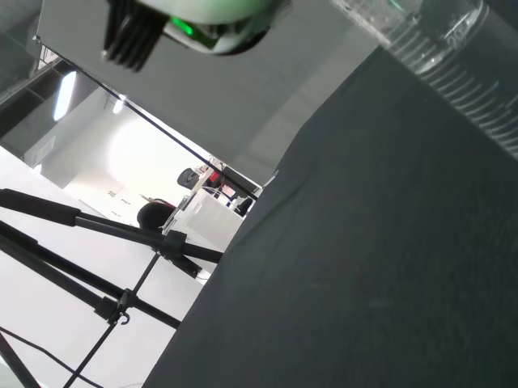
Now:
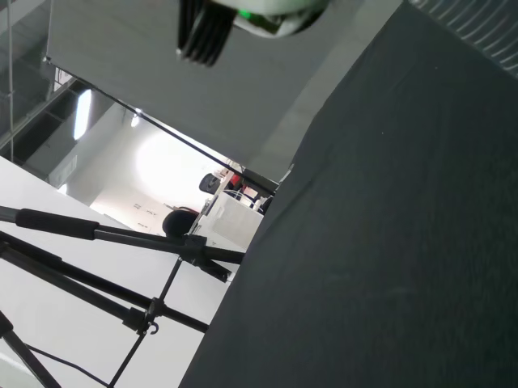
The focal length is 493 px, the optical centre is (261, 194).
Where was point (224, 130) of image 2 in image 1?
[209, 127]
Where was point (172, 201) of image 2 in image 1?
[148, 192]
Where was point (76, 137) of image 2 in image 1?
[56, 118]
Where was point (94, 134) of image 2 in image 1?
[74, 116]
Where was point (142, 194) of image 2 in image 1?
[118, 182]
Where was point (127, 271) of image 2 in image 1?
[98, 259]
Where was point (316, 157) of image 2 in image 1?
[302, 167]
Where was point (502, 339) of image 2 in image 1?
[466, 356]
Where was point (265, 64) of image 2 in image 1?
[257, 66]
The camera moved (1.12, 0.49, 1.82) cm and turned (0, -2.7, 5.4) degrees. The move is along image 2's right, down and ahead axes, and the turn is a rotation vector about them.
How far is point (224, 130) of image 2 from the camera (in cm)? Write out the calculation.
In image 1: (209, 127)
Lens distortion: small
Without the rotation = (209, 127) rotated by (0, 2.7, -5.4) degrees = (226, 131)
Parallax in x = 226 - 224 = 2 px, too small to triangulate
Depth by eye ≈ 246.4 cm
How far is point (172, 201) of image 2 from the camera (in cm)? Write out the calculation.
In image 1: (148, 192)
Lens distortion: small
Without the rotation = (148, 192) rotated by (0, 2.7, -5.4) degrees = (172, 201)
Parallax in x = 172 - 172 = 0 px, too small to triangulate
Depth by eye ≈ 918.1 cm
